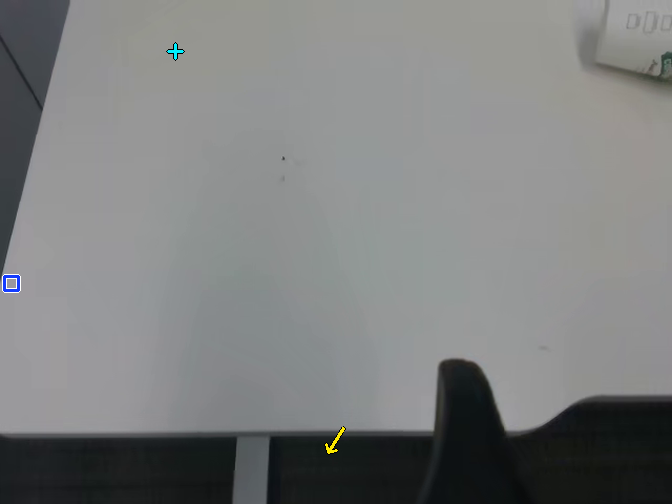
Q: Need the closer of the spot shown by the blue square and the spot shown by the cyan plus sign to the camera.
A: spot shown by the blue square
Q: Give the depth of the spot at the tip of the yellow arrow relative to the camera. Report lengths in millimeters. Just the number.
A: 1306
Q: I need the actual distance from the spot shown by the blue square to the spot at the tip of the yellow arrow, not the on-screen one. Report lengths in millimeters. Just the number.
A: 907
